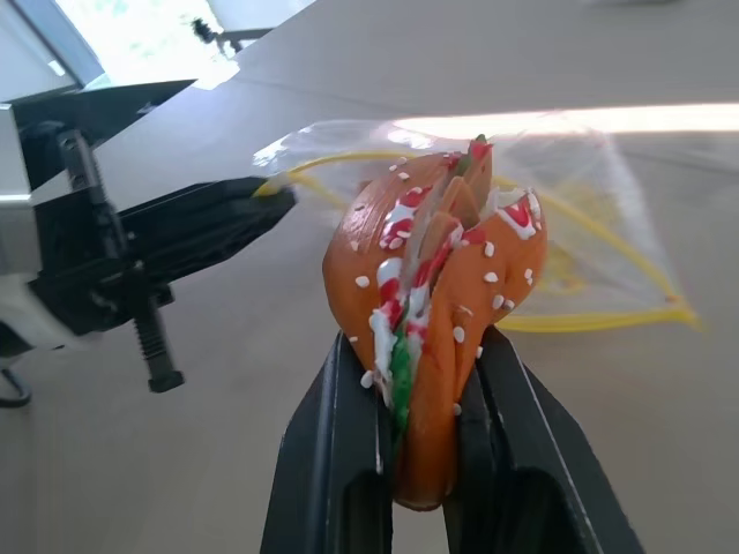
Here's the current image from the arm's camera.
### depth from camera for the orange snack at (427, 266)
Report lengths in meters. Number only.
0.071

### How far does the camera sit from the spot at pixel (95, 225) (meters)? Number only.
0.175

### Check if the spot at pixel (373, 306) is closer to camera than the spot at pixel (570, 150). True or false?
true

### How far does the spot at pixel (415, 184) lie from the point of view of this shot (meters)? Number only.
0.089

